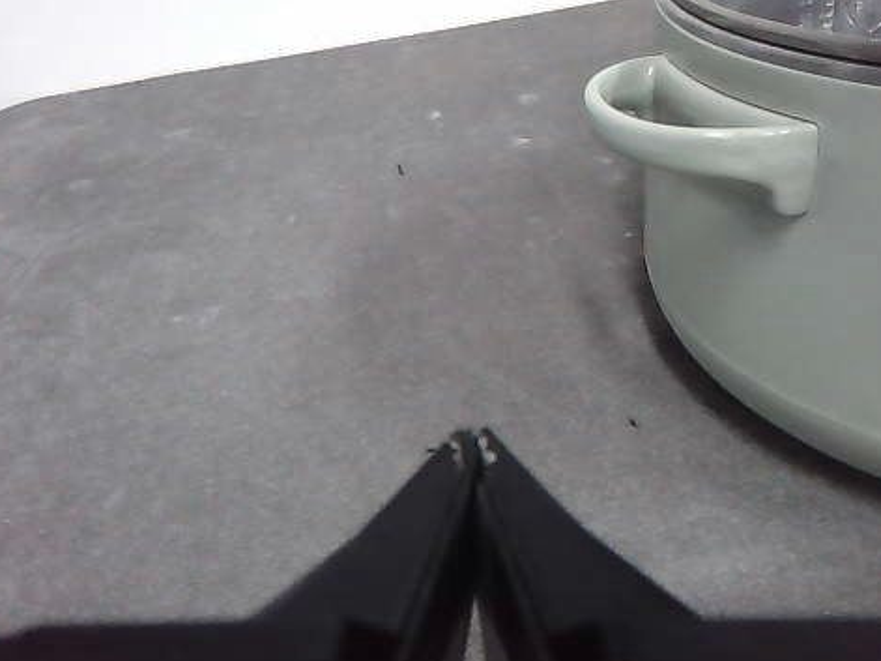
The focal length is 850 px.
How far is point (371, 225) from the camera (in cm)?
46.1
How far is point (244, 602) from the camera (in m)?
0.26
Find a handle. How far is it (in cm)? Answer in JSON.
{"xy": [730, 139], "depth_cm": 21.1}
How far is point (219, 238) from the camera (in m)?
0.47
